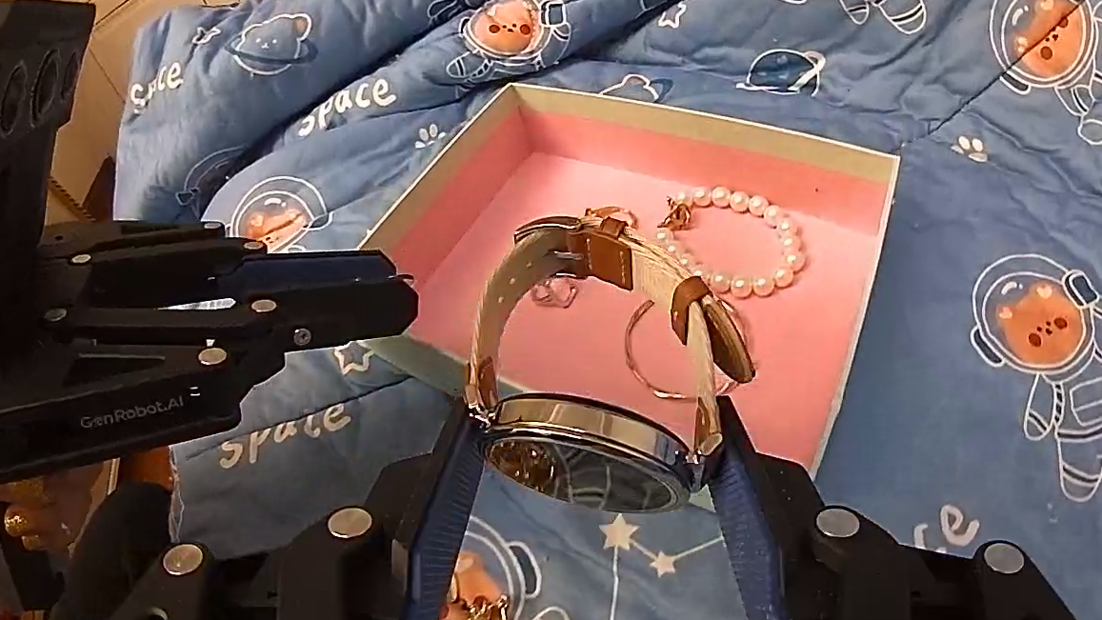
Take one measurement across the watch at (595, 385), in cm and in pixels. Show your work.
Actual size ~ 5.9 cm
Opposite edges: (549, 494), (656, 245)
Apparent size = sqrt((656 - 549)**2 + (494 - 245)**2) = 271 px
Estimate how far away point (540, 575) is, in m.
0.186
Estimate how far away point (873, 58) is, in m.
0.294
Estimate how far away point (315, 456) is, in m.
0.229
